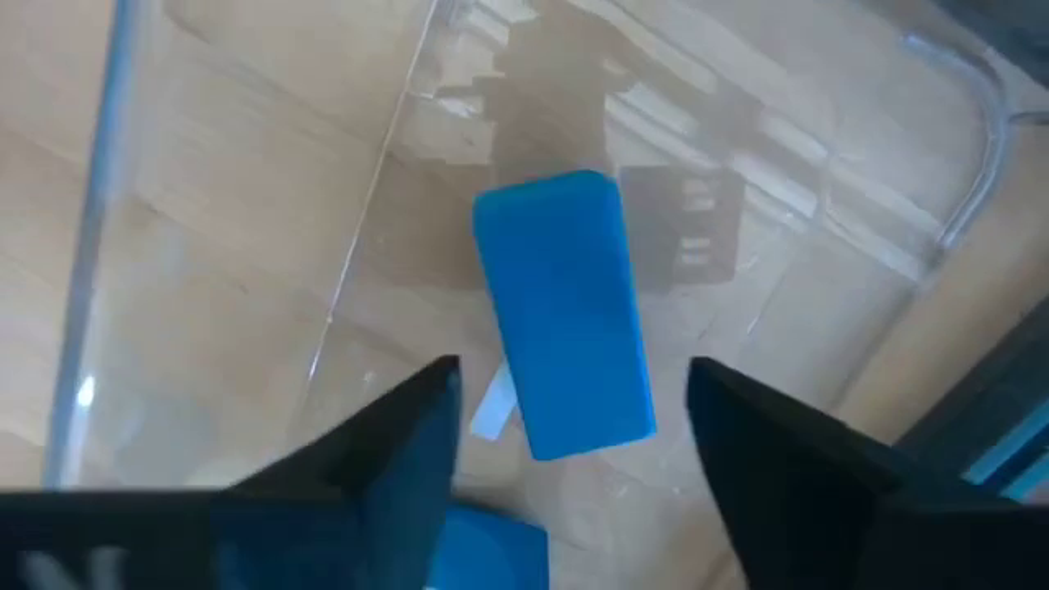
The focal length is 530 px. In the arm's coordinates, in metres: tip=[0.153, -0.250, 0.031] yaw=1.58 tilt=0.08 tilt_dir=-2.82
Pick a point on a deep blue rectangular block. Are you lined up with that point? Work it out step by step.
Deep blue rectangular block: pixel (566, 312)
Where the gripper would land: (571, 359)
Error right in the picture ≈ -0.001 m
Error up in the picture ≈ 0.011 m
Picture right, in the arm's axes = (cos(yaw), sin(yaw)) = (cos(1.58), sin(1.58)) = (-0.009, 1.000)
Picture up, in the arm's axes = (-sin(yaw), cos(yaw)) = (-1.000, -0.009)
Move = error right × picture right + error up × picture up = -0.001 × (-0.009, 1.000) + 0.011 × (-1.000, -0.009) = (-0.011, -0.001) m
Goal = tip + move = (0.153, -0.250) + (-0.011, -0.001) = (0.142, -0.251) m
Distance to move = √((-0.011)² + (-0.001)²) = 0.011 m
Lined up (within 0.02 m)? 0.011 < 0.02, so yes
